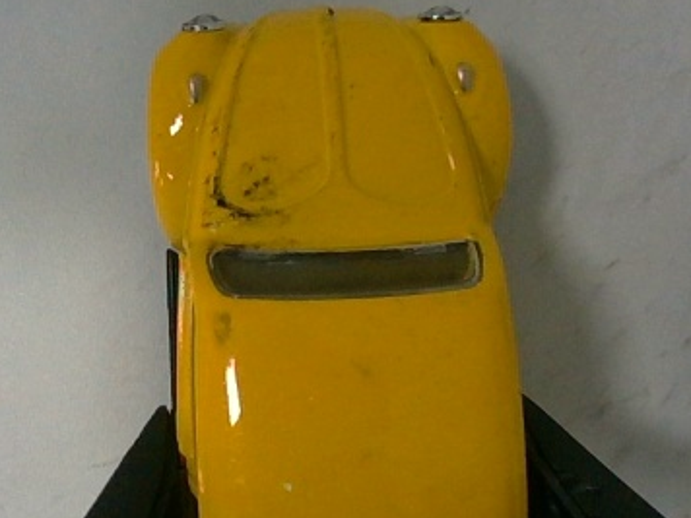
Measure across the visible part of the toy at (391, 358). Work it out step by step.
True size: about 3.6 cm
Edge pixels: (175, 368), (514, 353)
Apparent size = sqrt((514 - 175)^2 + (368 - 353)^2) = 339 px
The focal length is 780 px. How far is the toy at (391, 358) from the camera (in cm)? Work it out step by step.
Distance from the camera = focal length * true size / apparent size = 780 * 3.6 / 339 = 8.3 cm
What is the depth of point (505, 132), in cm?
9.8
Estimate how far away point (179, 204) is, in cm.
9.3
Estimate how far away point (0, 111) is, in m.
0.12
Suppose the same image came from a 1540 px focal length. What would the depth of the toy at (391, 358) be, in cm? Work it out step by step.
Distance from the camera = focal length * true size / apparent size = 1540 * 3.6 / 339 = 16.4 cm
